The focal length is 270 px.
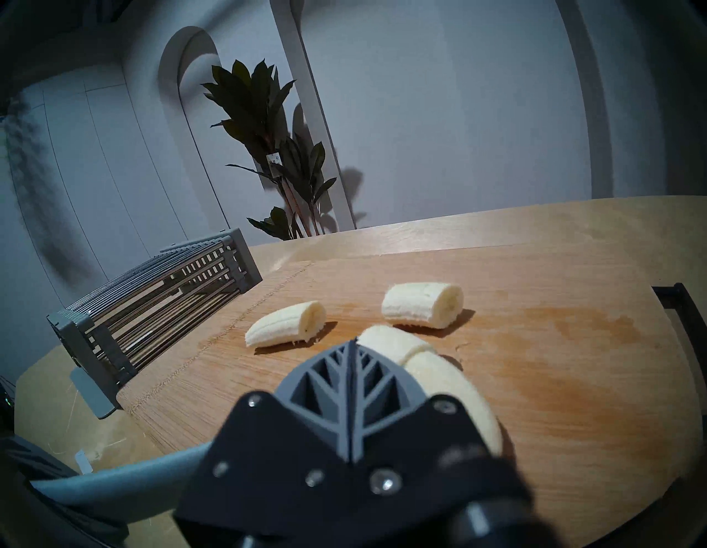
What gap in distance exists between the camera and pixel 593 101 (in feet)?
2.83

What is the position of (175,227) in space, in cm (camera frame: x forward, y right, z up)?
(234.2, -160.0, 43.8)

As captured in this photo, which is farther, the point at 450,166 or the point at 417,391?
the point at 450,166

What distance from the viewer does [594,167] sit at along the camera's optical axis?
105.3 centimetres

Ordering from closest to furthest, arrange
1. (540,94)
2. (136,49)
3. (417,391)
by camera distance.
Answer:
(417,391)
(540,94)
(136,49)

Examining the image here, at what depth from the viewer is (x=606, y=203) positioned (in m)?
0.29

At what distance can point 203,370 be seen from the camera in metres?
0.20

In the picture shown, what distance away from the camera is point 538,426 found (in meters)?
0.09

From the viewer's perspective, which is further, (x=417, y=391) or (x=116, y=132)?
(x=116, y=132)

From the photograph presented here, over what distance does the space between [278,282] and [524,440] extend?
28.5 cm

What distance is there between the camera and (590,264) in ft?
0.56

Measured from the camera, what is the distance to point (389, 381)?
0.274 ft

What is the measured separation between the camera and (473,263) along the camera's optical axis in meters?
0.23

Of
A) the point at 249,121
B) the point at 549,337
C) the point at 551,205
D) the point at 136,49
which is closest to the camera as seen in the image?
the point at 549,337

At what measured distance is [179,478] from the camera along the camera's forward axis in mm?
68

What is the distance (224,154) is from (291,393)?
241.3 centimetres

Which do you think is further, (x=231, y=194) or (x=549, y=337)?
(x=231, y=194)

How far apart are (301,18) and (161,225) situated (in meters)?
1.97

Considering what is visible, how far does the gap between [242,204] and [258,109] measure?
3.390 feet

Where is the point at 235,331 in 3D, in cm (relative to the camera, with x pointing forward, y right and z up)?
(24.1, -10.5, -5.1)

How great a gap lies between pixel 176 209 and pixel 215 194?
42.9 cm

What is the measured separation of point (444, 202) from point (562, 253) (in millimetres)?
1394

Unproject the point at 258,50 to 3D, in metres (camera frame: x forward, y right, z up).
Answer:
(1.319, -0.512, 1.263)
